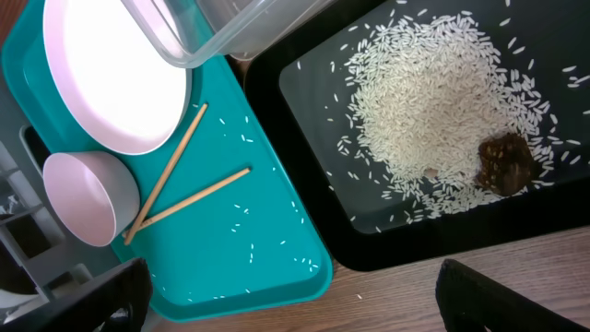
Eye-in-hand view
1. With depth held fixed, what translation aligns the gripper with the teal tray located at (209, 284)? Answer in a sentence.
105 mm to the left and 221 mm down should do it.
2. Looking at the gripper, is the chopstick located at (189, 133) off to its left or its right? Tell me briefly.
From what I can see, left.
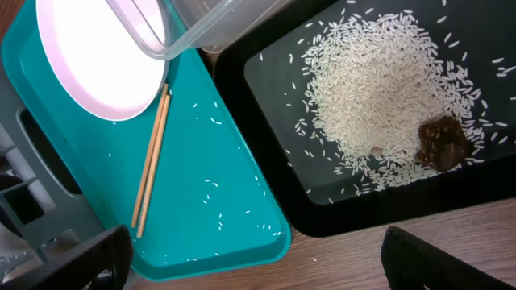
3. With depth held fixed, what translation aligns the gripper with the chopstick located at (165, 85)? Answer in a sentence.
101 mm to the left and 10 mm up should do it.
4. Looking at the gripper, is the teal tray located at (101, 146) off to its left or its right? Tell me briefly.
From what I can see, left.
